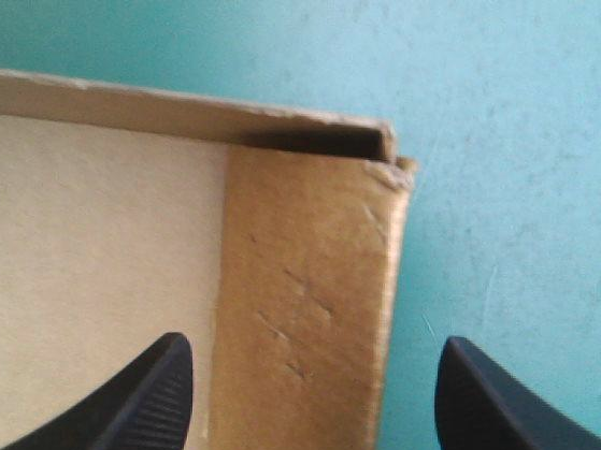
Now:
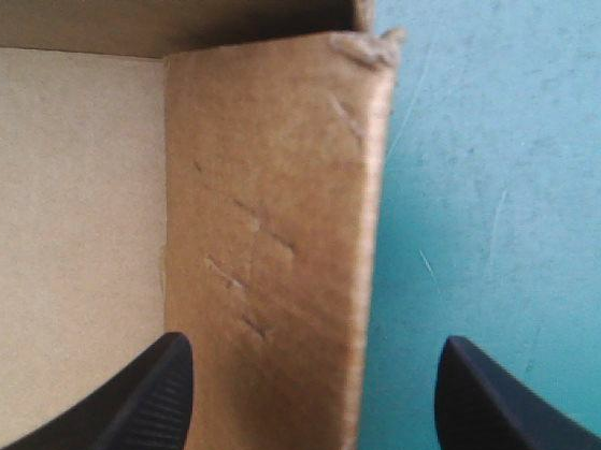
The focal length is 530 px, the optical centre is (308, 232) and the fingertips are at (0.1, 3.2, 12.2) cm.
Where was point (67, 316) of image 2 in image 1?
[115, 356]
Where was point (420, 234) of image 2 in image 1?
[424, 300]
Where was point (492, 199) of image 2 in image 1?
[485, 273]
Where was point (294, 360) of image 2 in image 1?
[328, 397]
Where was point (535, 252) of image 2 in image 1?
[522, 321]
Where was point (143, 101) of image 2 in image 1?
[201, 178]
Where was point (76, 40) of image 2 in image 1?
[141, 123]
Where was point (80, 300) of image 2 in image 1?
[128, 342]
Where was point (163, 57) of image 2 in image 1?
[224, 145]
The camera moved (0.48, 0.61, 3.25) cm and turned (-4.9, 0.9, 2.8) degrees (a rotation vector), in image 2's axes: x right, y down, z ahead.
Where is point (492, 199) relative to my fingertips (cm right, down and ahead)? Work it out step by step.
Match in image 1: (485, 273)
Lens distortion: small
Without the rotation = (485, 273) rotated by (4.9, -0.9, -2.8) degrees = (476, 219)
Shift in y = 219 - 199 = 20 px
Pixels from centre = 219 - 232 = -13 px
Depth = (focal length × move down - pixels from centre × move ahead) / shift = (530 × 0.61 - (-13) × 3.25) / 20 = (323.3 - (-42.25)) / 20 = 365.55 / 20 = 18.3 cm
Right of the camera = (x - centre x) × depth / focal length = (492 - 308) × 18.3 / 530 = 6.4 cm
Down from the camera = (y - centre y) × depth / focal length = (199 - 232) × 18.3 / 530 = -1.1 cm
From the fingertips = (right, down, depth) - fingertips = (6.4, -1.1, 18.3) - (0.1, 3.2, 12.2) = (6.3, -4.3, 6.1) cm
Between the fingers? no
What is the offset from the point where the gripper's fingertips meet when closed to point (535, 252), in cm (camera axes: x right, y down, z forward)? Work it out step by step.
Match in image 1: (522, 321)
Lens distortion: small
Without the rotation = (522, 321) rotated by (4.9, -0.9, -2.8) degrees = (513, 264)
Shift in x = 513 - 535 = -22 px
Pixels from centre = 513 - 308 = 205 px
Depth = (focal length × move right - pixels from centre × move ahead) / shift = (530 × 0.48 - 205 × 3.25) / (-22) = (254.4 - 666.25) / (-22) = -411.85 / (-22) = 18.7 cm
Right of the camera = (x - centre x) × depth / focal length = (535 - 308) × 18.7 / 530 = 8.0 cm
Down from the camera = (y - centre y) × depth / focal length = (252 - 232) × 18.7 / 530 = 0.7 cm
From the fingertips = (right, down, depth) - fingertips = (8.0, 0.7, 18.7) - (0.1, 3.2, 12.2) = (7.9, -2.5, 6.5) cm
Between the fingers? no
